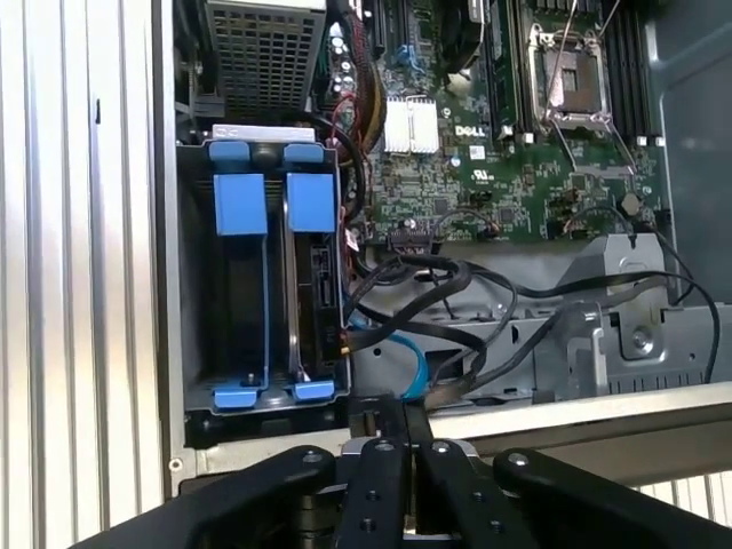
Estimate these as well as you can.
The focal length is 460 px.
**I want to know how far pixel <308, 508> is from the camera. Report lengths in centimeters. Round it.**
10 cm.

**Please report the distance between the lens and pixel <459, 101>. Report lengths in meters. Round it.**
0.37 m.

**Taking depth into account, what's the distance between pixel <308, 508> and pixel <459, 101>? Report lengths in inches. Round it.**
14 in.

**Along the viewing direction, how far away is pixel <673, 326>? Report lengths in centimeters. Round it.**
31 cm.

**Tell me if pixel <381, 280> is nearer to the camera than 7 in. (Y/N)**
N.

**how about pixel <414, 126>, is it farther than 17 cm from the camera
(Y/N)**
Y.

